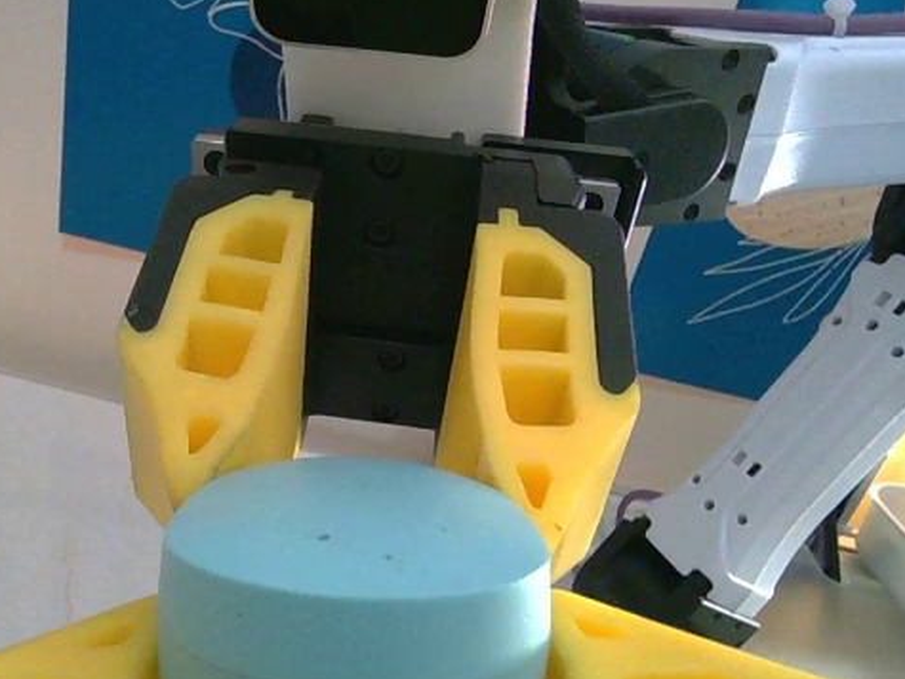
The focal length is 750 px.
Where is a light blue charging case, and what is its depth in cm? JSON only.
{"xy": [355, 603], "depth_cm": 6.4}
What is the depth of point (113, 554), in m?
0.540
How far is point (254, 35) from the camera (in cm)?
63.8
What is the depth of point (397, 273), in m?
0.160
